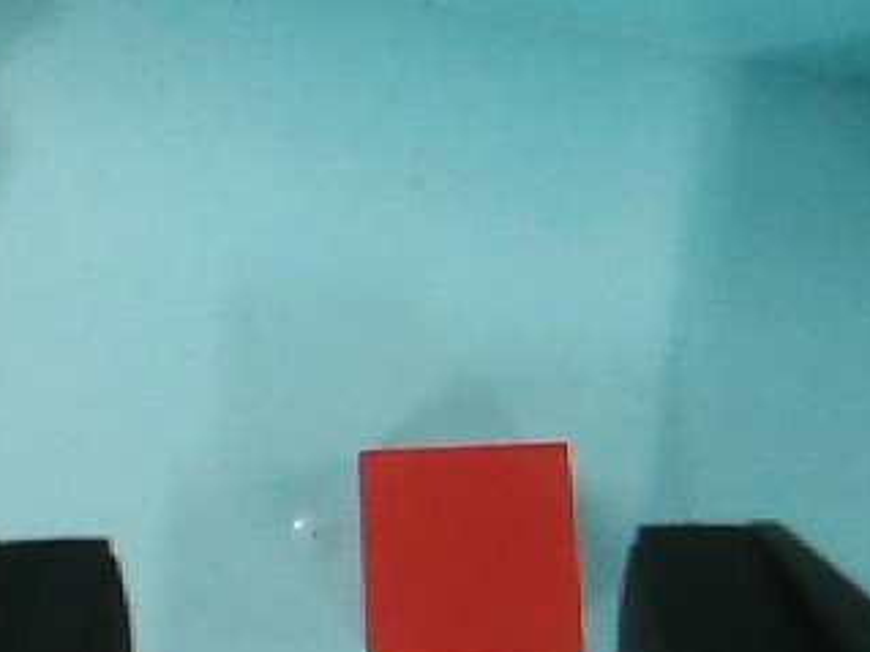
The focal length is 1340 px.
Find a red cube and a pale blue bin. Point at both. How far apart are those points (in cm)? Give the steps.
Red cube: pixel (473, 525), depth ≈ 21.9 cm
Pale blue bin: pixel (677, 75), depth ≈ 27.2 cm
Difference across the image ≈ 9.2 cm
Depth difference = 27.2 − 21.9 = 5.3 cm
Straight-line distance = √(difference across the image² + depth difference²) = √(9.2² + 5.3²) = 10.6 cm
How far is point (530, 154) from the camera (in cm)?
26.8
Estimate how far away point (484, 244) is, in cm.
26.4
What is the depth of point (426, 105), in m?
0.27
